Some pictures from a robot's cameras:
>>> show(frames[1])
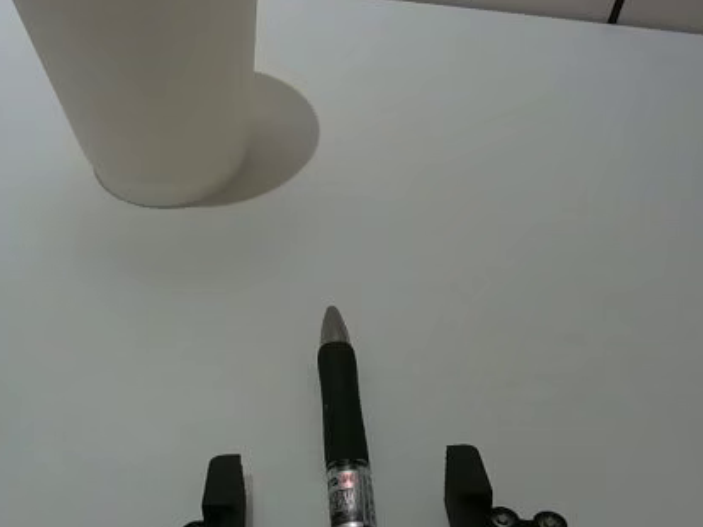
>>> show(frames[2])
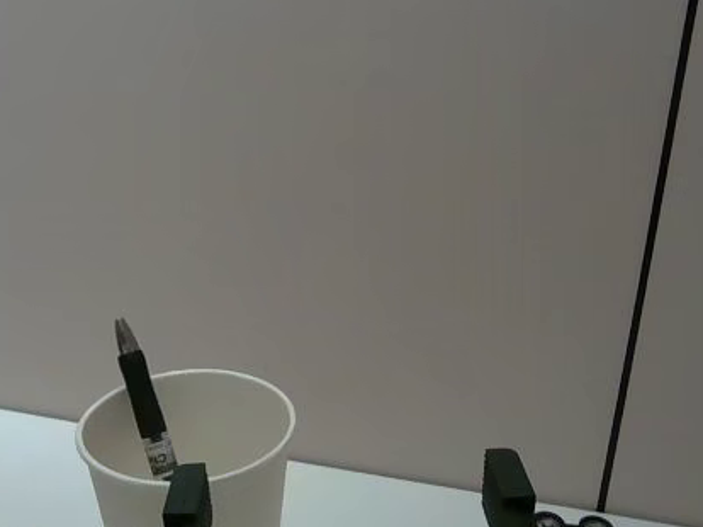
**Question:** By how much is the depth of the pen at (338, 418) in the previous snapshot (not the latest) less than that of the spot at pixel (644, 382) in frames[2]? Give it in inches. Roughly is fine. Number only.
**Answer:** 7

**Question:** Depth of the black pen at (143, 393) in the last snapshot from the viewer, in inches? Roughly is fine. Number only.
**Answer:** 12

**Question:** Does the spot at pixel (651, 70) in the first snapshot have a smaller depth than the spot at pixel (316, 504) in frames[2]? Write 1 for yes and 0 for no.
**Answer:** 1

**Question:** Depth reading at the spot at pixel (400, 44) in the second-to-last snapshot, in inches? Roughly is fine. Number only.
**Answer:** 13

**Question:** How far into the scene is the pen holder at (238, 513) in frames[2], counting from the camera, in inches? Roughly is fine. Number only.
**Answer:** 9

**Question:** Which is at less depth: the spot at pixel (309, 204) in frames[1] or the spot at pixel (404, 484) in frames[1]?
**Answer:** spot at pixel (404, 484) in frames[1]

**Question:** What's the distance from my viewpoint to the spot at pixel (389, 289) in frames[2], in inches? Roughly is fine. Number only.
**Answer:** 15

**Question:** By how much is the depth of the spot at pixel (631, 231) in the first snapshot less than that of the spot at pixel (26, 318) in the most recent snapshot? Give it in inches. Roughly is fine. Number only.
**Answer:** 8

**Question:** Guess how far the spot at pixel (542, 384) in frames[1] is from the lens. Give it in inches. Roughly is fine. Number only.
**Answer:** 8

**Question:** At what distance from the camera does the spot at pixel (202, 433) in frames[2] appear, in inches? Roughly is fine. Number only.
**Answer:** 13

